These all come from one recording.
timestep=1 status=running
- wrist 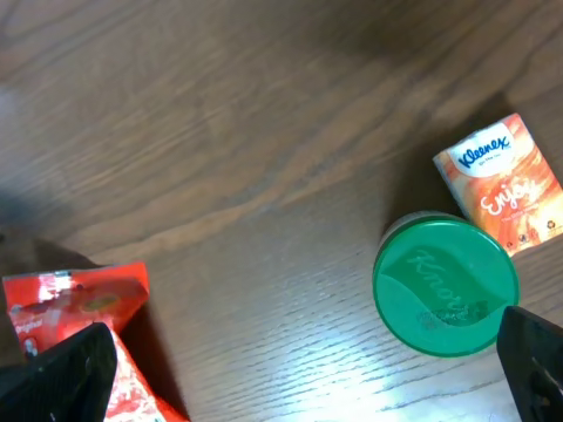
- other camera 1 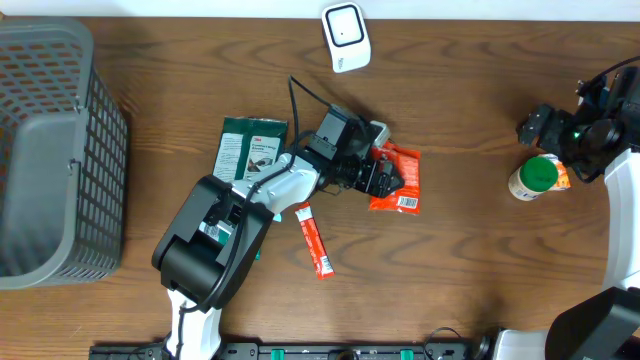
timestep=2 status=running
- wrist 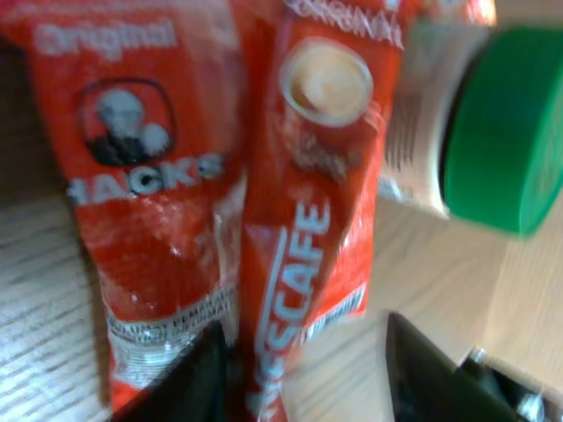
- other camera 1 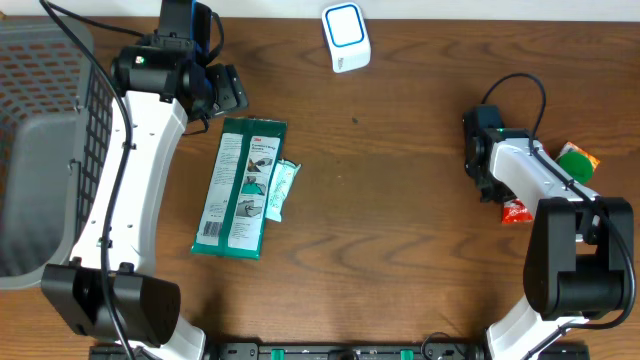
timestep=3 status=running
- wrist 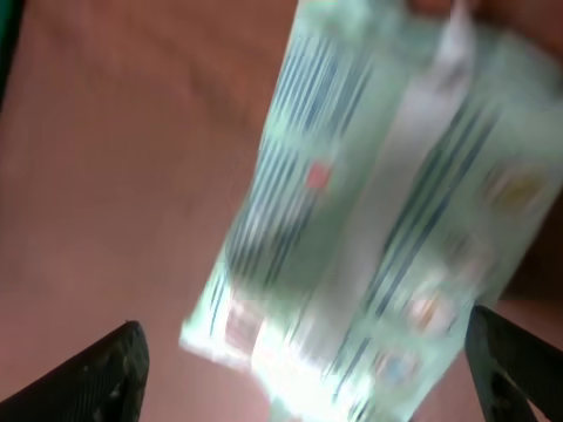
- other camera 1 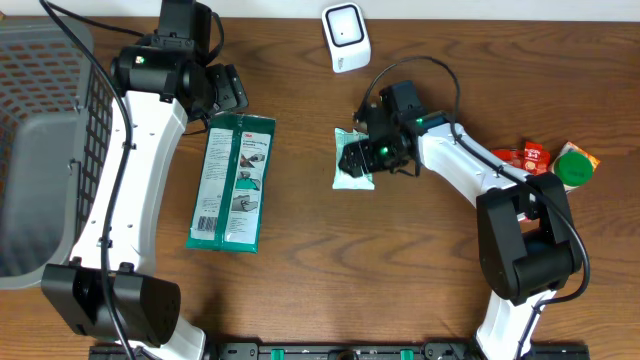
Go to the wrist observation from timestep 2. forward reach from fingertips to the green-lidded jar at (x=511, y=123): 2.8 cm
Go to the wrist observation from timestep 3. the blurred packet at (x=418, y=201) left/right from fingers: Right: 3.4 cm
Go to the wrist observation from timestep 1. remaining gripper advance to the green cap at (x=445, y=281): 7.2 cm
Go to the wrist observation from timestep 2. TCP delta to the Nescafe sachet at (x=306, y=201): Right: 0.2 cm; up: 3.7 cm; forward: 0.8 cm
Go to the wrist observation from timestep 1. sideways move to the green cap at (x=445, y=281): Right: 6.7 cm
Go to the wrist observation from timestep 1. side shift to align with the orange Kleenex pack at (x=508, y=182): Right: 12.0 cm
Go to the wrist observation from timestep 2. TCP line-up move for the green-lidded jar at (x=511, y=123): Right: 5.6 cm; up: 5.0 cm
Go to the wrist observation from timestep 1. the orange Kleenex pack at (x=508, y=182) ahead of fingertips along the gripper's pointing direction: 13.2 cm
